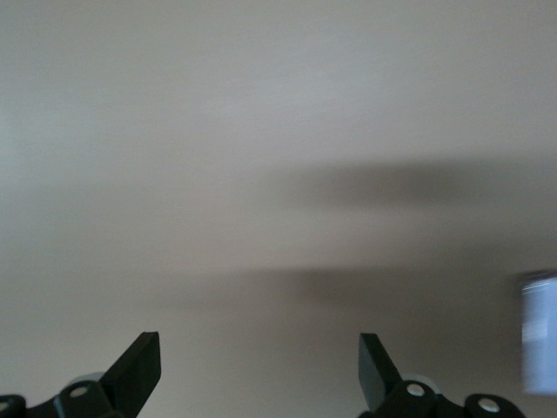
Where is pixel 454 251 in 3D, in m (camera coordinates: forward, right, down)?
(0.234, 0.121, 0.027)

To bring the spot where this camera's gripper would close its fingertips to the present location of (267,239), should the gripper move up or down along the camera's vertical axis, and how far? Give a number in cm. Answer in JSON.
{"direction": "up", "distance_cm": 4.2}

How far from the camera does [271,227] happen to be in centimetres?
26.0

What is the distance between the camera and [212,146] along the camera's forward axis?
0.255 metres

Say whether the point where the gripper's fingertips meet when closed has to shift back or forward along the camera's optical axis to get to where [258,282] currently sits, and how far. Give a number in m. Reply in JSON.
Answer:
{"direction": "forward", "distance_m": 0.109}

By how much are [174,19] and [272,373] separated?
0.951 feet

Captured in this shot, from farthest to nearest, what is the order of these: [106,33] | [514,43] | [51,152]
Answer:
[51,152]
[106,33]
[514,43]

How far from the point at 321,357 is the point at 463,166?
0.594 ft

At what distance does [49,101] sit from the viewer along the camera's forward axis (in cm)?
27.8

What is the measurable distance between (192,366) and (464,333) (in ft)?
0.757

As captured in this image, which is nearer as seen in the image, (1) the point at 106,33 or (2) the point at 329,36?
(2) the point at 329,36

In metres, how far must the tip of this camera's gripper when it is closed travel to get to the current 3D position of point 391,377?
0.069

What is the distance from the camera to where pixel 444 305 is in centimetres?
24.4

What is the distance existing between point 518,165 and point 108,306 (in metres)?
0.350

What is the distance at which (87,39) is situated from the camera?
0.844ft

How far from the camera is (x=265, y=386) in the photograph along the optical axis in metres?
0.296

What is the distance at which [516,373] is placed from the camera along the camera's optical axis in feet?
0.798

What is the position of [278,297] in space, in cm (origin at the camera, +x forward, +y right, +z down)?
(27.2, -0.2, 6.8)

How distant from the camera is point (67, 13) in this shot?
25.5 centimetres

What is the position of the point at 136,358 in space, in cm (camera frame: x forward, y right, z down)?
(12.6, -5.5, 5.5)

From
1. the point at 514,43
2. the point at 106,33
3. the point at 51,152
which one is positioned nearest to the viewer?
the point at 514,43

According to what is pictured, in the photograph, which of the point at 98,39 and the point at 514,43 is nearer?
the point at 514,43

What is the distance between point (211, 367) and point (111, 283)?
0.391ft

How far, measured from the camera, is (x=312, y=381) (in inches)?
11.15

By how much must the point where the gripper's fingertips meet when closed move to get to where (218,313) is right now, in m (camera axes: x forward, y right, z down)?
(0.125, -0.044, 0.025)

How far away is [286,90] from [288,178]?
62 millimetres
